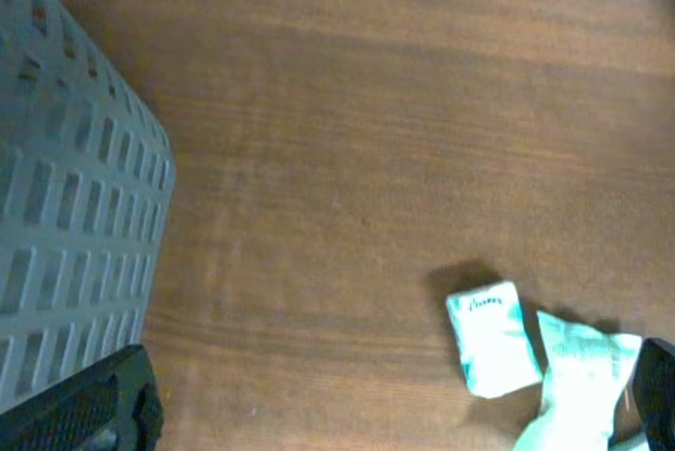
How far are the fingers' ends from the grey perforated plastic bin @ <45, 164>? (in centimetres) That's about 20.1 centimeters.
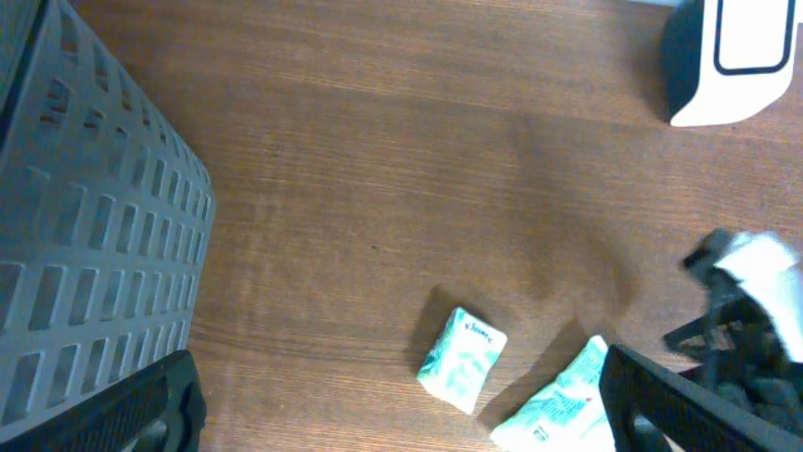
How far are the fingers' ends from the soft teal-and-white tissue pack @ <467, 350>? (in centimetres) That's about 27.7 centimeters.
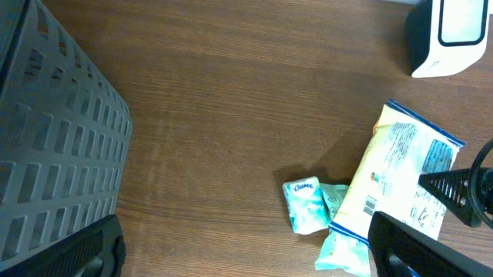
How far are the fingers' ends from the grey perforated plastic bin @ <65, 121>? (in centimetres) That's about 19.4 centimeters.
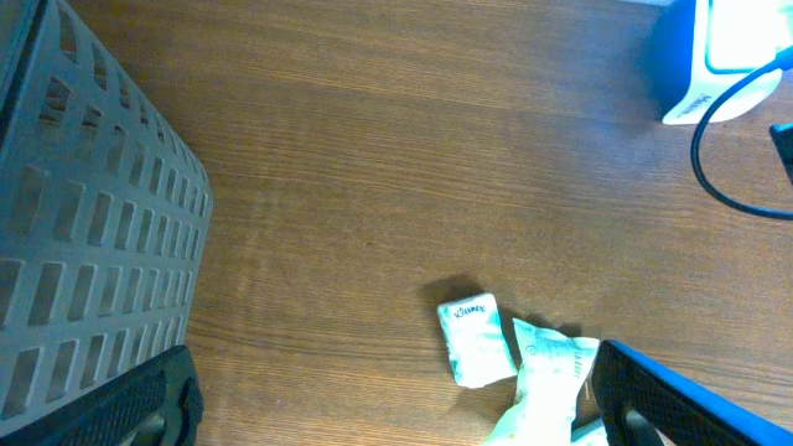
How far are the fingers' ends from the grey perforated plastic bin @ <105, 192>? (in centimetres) That's about 20.1 centimeters.
